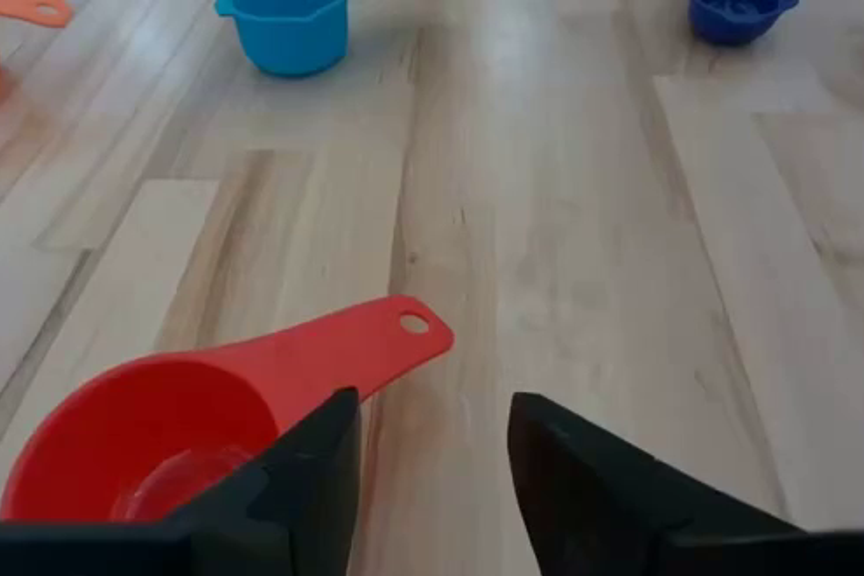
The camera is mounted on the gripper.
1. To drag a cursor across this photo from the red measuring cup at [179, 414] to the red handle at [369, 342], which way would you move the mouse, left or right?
Right.
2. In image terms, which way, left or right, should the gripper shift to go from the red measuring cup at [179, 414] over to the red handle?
Right.
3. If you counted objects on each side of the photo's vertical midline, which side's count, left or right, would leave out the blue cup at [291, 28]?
Right.
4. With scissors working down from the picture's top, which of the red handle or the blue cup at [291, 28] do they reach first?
The blue cup.
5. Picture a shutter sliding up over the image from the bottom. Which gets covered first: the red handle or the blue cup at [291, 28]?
The red handle.
